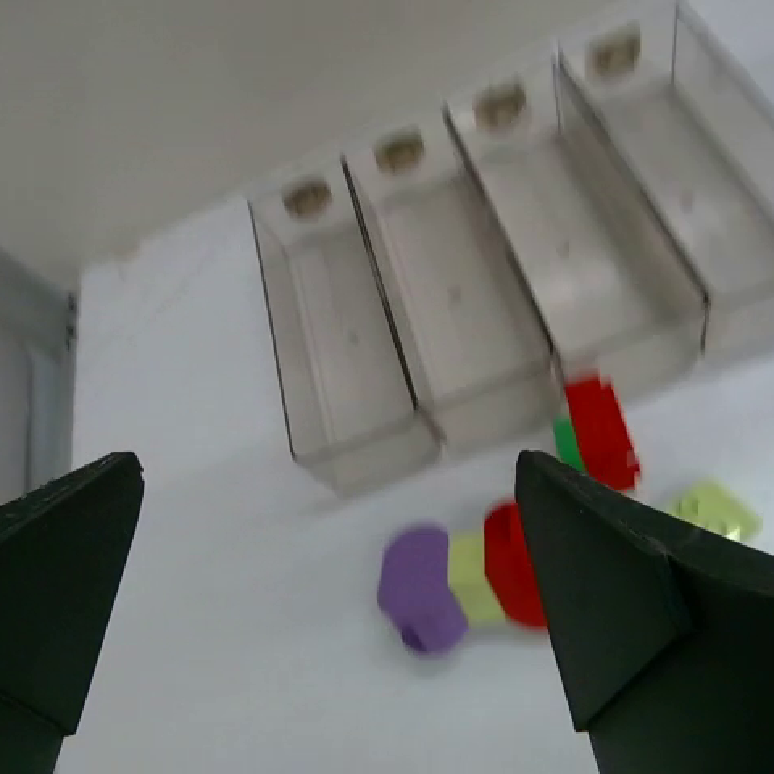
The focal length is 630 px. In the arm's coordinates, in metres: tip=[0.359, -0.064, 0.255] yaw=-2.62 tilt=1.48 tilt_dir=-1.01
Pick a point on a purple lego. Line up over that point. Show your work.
Purple lego: at (416, 600)
Where the gripper would land: (503, 651)
Gap right in the image ≈ -0.031 m
Gap up in the image ≈ 0.017 m
Image right, in the arm's axes = (cos(yaw), sin(yaw)) = (cos(-2.62), sin(-2.62)) = (-0.867, -0.498)
Image up, in the arm's axes = (-sin(yaw), cos(yaw)) = (0.498, -0.867)
Move = gap right × image right + gap up × image up = -0.031 × (-0.867, -0.498) + 0.017 × (0.498, -0.867) = (0.035, 0.001) m
Target = tip + move = (0.359, -0.064) + (0.035, 0.001) = (0.394, -0.063) m
Distance to move = √(0.035² + 0.001²) = 0.035 m
Lined up before moving (within 0.02 m)? 0.035 ≥ 0.02, so no
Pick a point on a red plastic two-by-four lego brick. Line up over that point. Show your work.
Red plastic two-by-four lego brick: at (510, 571)
Where the gripper would land: (503, 651)
Gap right in the image ≈ 0.017 m
Gap up in the image ≈ 0.024 m
Image right, in the arm's axes = (cos(yaw), sin(yaw)) = (cos(-2.62), sin(-2.62)) = (-0.867, -0.498)
Image up, in the arm's axes = (-sin(yaw), cos(yaw)) = (0.498, -0.867)
Move = gap right × image right + gap up × image up = 0.017 × (-0.867, -0.498) + 0.024 × (0.498, -0.867) = (-0.003, -0.029) m
Target = tip + move = (0.359, -0.064) + (-0.003, -0.029) = (0.356, -0.093) m
Distance to move = √((-0.003)² + (-0.029)²) = 0.029 m
Lined up before moving (within 0.02 m)? 0.029 ≥ 0.02, so no
